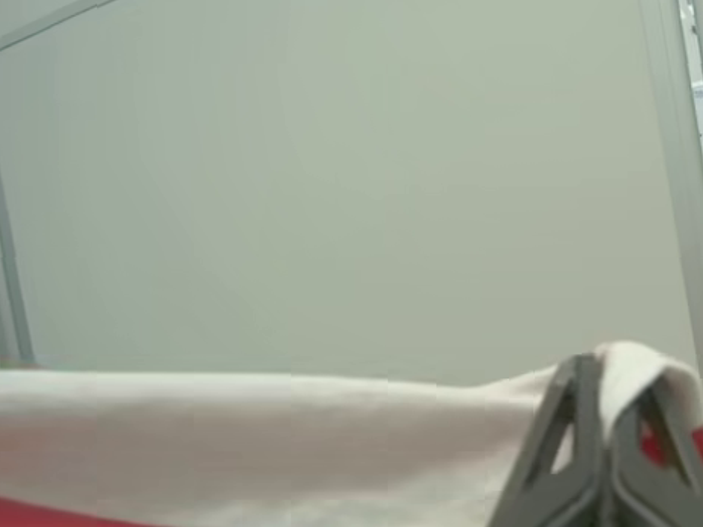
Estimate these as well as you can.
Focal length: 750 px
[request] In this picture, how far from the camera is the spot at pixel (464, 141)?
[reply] 0.827 metres
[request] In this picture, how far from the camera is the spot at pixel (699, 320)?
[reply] 0.691 metres
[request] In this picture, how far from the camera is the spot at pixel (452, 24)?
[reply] 0.827 metres
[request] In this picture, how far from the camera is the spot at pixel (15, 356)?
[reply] 1.211 metres
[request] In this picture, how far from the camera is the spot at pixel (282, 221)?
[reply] 0.973 metres
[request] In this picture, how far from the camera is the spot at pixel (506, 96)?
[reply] 0.796 metres
